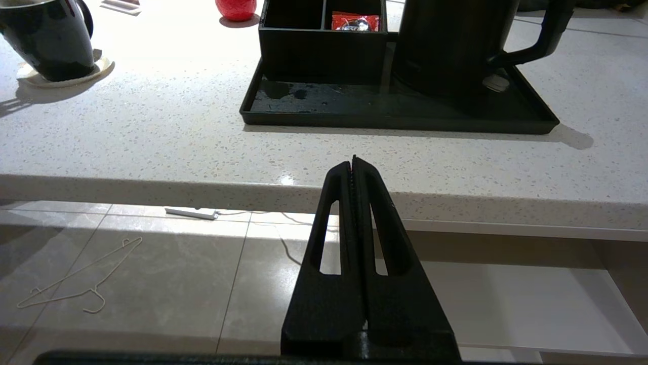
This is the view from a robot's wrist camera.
The distance from the camera to the spot at pixel (103, 130) is 34.9 cm.
distance from the spot at pixel (228, 232) to the spot at pixel (597, 214) is roughly 112.3 cm
Measured from the camera, the spot at pixel (523, 87) is 40.2 cm away.
The distance from the camera to the spot at pixel (597, 214) is 29.5 cm.
Of the spot at pixel (299, 39) and the spot at pixel (228, 232), the camera is closer to the spot at pixel (299, 39).
The distance between the lens and the spot at pixel (361, 45) is 39.9 cm.
